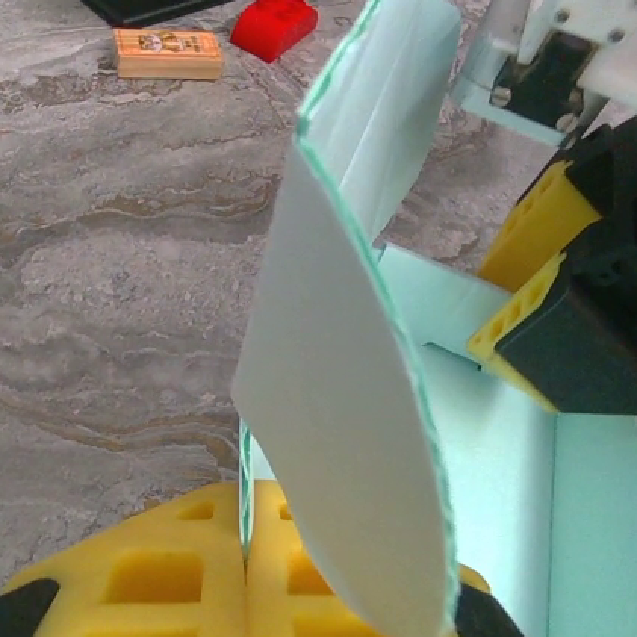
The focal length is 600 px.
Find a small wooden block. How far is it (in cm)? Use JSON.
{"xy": [152, 53], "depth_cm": 33.5}
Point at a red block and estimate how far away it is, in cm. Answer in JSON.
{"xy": [279, 20], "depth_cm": 37.3}
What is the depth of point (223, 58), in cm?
37.0
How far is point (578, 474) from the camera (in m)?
0.215
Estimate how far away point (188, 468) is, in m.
0.213
